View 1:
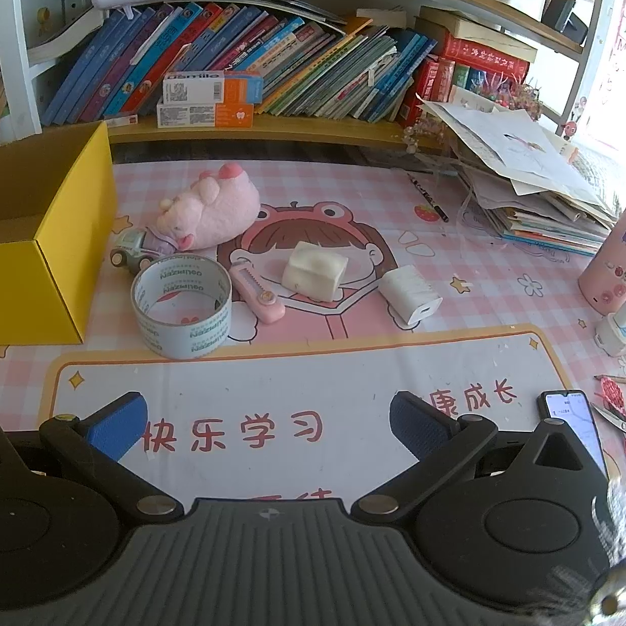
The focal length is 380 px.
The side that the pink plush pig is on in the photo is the left.
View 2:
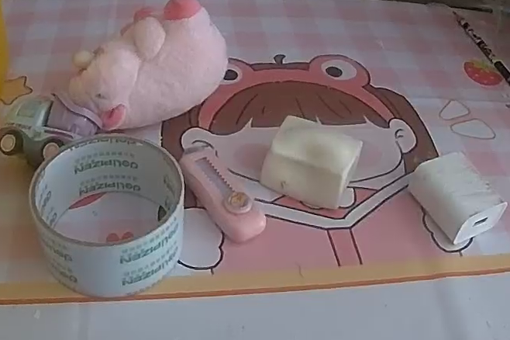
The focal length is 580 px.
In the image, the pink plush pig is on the left.
